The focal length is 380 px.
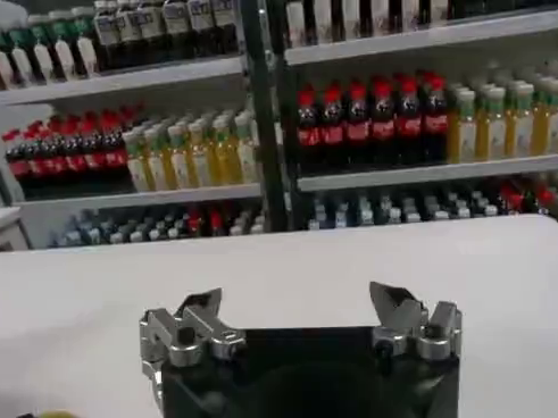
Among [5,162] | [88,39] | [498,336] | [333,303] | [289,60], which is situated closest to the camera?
[498,336]

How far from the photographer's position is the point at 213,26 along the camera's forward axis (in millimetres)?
1070

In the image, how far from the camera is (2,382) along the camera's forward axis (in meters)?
0.396

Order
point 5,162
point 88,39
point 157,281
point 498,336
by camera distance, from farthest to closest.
1. point 5,162
2. point 88,39
3. point 157,281
4. point 498,336

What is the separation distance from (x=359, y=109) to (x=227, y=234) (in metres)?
0.565

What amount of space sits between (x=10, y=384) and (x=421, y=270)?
1.589 feet

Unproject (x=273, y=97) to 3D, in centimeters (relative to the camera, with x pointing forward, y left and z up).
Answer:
(96.5, 1.4, 28.4)

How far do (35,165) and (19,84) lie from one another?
0.833 feet

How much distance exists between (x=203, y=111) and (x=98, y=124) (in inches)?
13.81

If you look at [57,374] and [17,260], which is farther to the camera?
[17,260]

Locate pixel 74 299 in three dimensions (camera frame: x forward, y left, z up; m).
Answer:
(0.534, 0.289, -0.128)

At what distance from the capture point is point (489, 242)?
52.3 centimetres

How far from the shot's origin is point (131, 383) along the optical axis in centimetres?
37.0

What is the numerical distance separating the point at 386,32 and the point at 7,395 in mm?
1055

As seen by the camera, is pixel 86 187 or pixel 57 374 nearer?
pixel 57 374

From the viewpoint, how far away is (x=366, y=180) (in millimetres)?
1070

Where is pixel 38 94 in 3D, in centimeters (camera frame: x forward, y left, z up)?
(117.5, 74.1, 35.1)

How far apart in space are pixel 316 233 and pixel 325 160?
0.531 m

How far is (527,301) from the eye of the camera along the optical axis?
1.307 ft

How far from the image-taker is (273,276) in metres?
0.517

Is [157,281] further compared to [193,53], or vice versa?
[193,53]

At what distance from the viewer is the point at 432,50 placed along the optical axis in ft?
3.982

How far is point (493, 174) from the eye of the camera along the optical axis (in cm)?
100.7
